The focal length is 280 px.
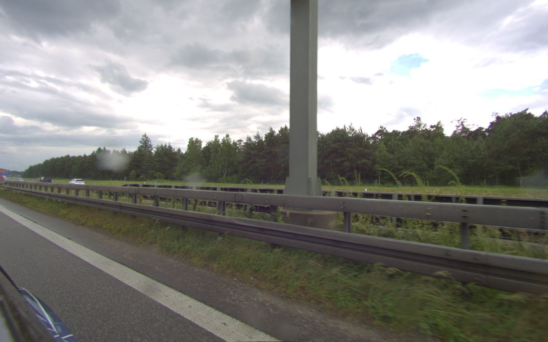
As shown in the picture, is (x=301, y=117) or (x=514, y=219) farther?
(x=301, y=117)

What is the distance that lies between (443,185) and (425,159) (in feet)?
23.3

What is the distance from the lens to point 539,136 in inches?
1504

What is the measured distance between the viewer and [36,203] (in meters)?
14.0

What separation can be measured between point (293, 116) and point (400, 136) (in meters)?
61.3

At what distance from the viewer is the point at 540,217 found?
8.21 ft

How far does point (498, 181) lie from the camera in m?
39.8

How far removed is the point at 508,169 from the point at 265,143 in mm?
47170

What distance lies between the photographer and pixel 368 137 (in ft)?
166

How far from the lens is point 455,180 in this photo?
4.99 m

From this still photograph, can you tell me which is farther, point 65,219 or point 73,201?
point 73,201

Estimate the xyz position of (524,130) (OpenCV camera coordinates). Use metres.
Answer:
(33.98, -5.10, 37.94)

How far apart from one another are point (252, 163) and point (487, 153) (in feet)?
150

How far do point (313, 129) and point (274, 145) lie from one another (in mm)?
60063

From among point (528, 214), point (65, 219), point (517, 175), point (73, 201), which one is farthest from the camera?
point (517, 175)

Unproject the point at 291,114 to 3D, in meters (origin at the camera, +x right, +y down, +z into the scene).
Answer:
(0.44, -1.06, 5.64)

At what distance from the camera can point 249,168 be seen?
71.2 metres

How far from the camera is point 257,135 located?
226 feet

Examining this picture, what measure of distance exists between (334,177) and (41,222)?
159ft

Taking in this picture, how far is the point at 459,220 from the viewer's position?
2903 millimetres

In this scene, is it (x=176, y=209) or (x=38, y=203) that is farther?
(x=38, y=203)

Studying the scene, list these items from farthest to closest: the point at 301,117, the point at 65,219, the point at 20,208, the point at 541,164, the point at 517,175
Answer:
1. the point at 517,175
2. the point at 541,164
3. the point at 20,208
4. the point at 65,219
5. the point at 301,117

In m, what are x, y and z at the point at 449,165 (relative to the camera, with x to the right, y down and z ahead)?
(3.21, -0.07, 5.07)
